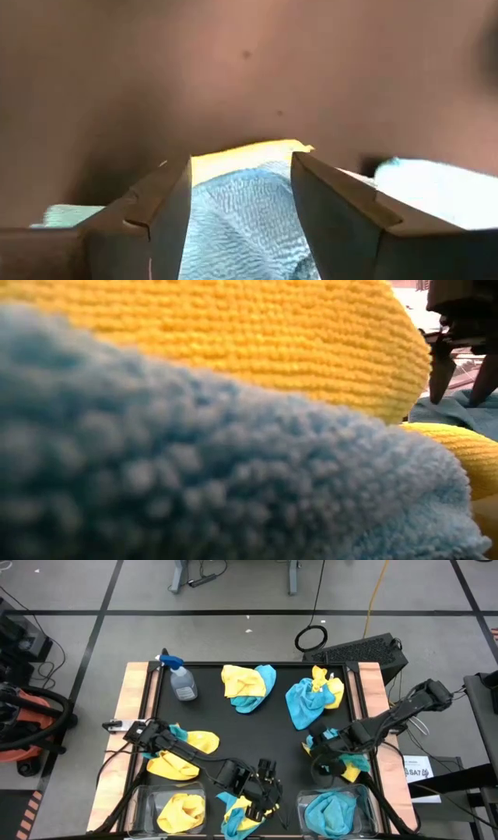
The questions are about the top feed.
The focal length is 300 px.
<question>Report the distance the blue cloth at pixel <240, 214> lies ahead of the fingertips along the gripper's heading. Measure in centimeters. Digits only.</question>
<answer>3.9</answer>
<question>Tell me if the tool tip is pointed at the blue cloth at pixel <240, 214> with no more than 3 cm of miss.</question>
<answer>nope</answer>
